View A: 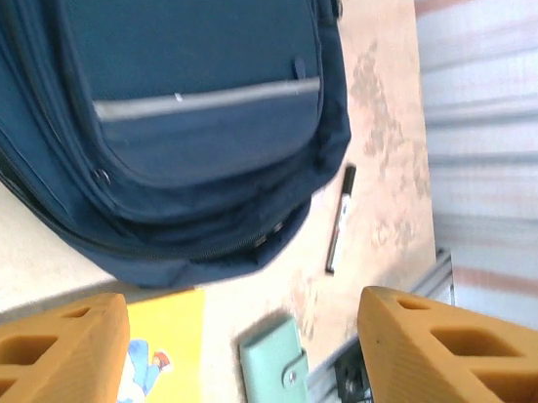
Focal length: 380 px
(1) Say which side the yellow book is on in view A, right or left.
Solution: left
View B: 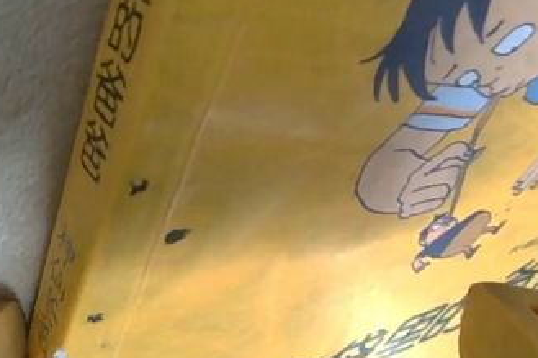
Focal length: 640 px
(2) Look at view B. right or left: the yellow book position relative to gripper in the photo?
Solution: right
